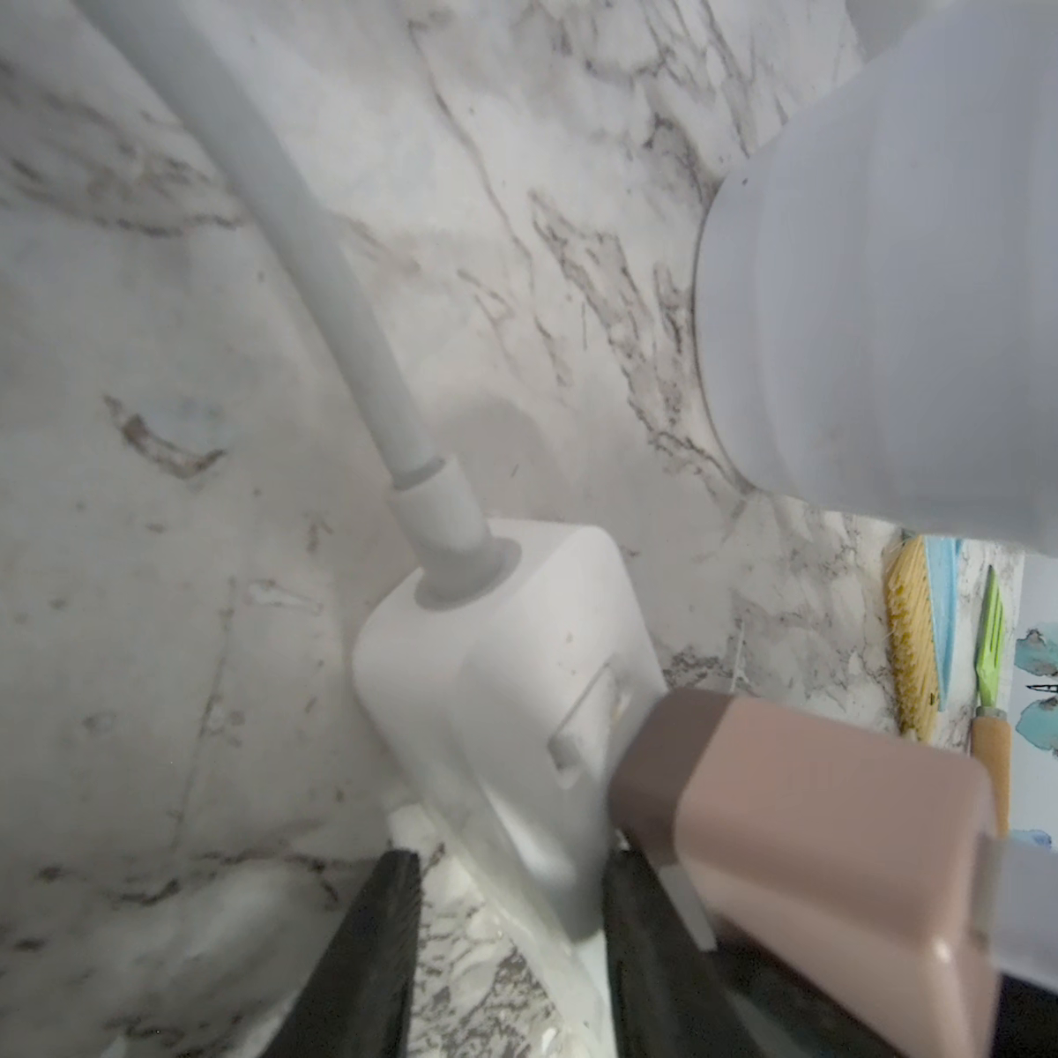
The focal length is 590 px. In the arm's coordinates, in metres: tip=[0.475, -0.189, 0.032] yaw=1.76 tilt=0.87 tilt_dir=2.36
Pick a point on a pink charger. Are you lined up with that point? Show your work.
Pink charger: at (802, 823)
Spot straight below the gripper: (502, 874)
Gap right in the image ≈ 0.013 m
Gap up in the image ≈ 0.017 m
Image right, in the arm's axes = (cos(yaw), sin(yaw)) = (cos(1.76), sin(1.76)) = (-0.188, 0.982)
Image up, in the arm's axes = (-sin(yaw), cos(yaw)) = (-0.982, -0.188)
Move = gap right * image right + gap up * image up = 0.013 * (-0.188, 0.982) + 0.017 * (-0.982, -0.188) = (-0.019, 0.010) m
Goal = tip + move = (0.475, -0.189) + (-0.019, 0.010) = (0.456, -0.179) m
Length of the move = sqrt((-0.019)^2 + 0.010^2) = 0.021 m
Lined up (within 0.02 m)? 0.021 >= 0.02, so no
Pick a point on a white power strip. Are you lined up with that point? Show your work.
White power strip: at (499, 696)
Spot straight below the gripper: (502, 874)
Gap right in the image ≈ -0.013 m
Gap up in the image ≈ 0.032 m
Image right, in the arm's axes = (cos(yaw), sin(yaw)) = (cos(1.76), sin(1.76)) = (-0.188, 0.982)
Image up, in the arm's axes = (-sin(yaw), cos(yaw)) = (-0.982, -0.188)
Move = gap right * image right + gap up * image up = -0.013 * (-0.188, 0.982) + 0.032 * (-0.982, -0.188) = (-0.029, -0.019) m
Goal = tip + move = (0.475, -0.189) + (-0.029, -0.019) = (0.446, -0.208) m
Length of the move = sqrt((-0.029)^2 + (-0.019)^2) = 0.035 m
Lined up (within 0.02 m)? 0.035 >= 0.02, so no
